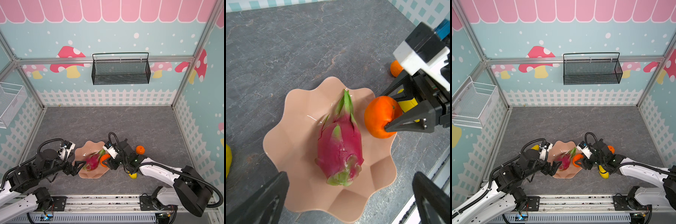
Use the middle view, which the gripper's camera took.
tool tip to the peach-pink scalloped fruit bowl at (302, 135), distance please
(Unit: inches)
8.0 inches
